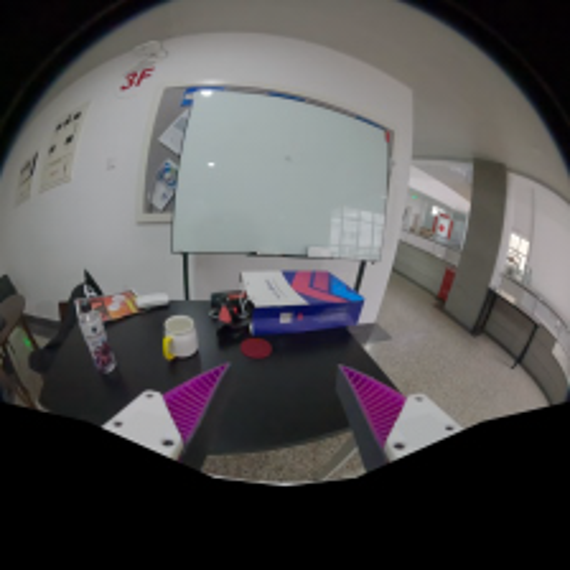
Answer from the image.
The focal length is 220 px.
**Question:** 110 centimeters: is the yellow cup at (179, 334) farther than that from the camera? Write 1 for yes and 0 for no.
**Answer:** 0

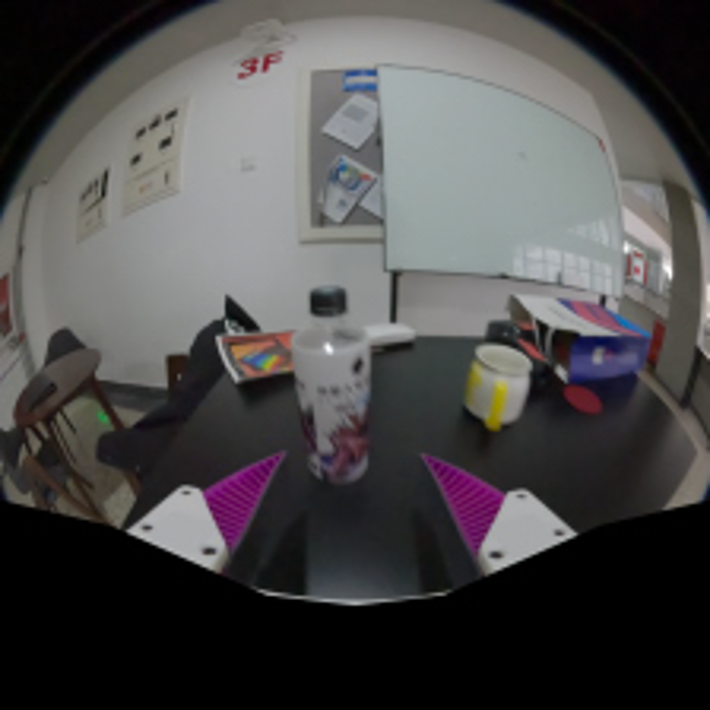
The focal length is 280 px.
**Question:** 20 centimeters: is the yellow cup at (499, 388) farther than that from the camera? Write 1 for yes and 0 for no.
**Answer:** 1

